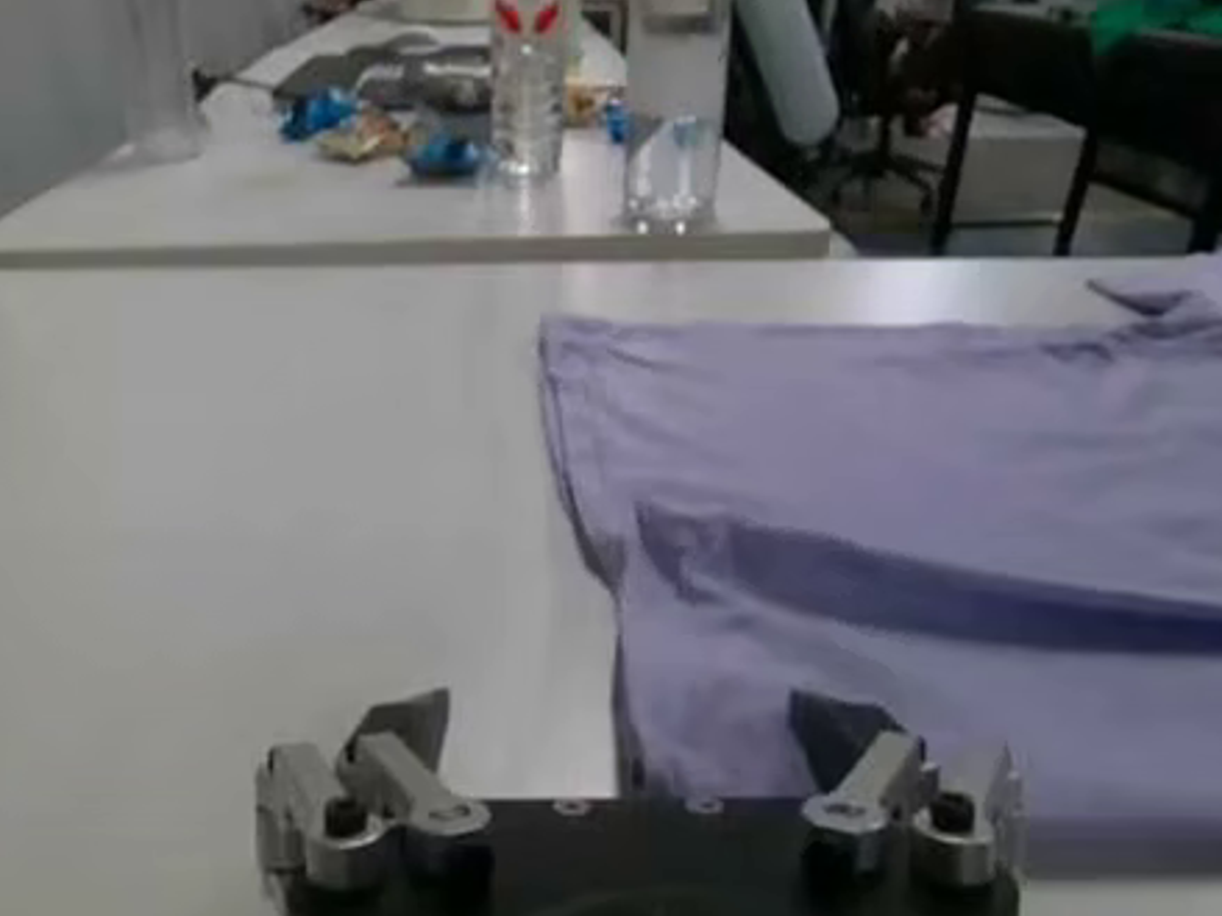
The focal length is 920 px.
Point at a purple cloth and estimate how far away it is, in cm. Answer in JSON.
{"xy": [1078, 541], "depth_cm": 30.4}
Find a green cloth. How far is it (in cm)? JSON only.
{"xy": [1114, 29], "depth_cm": 212.6}
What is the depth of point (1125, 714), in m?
0.238
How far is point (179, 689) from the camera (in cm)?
25.1
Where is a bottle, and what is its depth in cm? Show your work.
Position in the image: (527, 26)
Opposite edges: (494, 75), (563, 75)
Apparent size = 563 − 494 = 69 px
Actual size ≈ 5.5 cm
Distance = focal length × actual size / apparent size = 920 × 5.5 / 69 = 73.3 cm
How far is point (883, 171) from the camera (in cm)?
363.4
